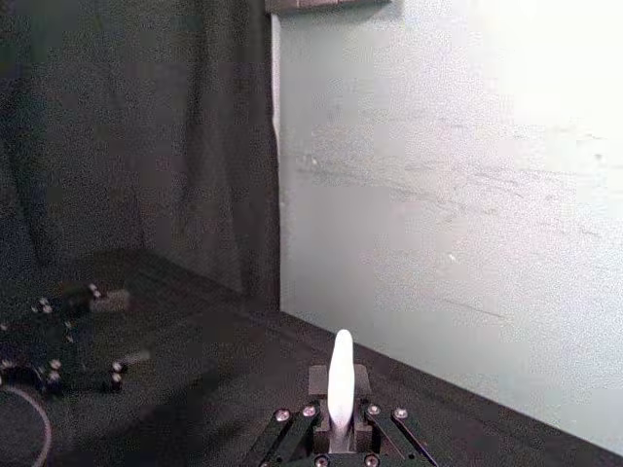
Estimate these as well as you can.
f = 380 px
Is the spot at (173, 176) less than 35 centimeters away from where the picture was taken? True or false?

false

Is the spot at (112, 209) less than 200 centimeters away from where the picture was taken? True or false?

true

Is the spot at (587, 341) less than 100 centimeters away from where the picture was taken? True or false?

true

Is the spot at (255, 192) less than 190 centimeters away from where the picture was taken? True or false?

true

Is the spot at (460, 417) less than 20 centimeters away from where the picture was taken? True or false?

false

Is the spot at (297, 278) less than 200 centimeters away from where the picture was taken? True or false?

true

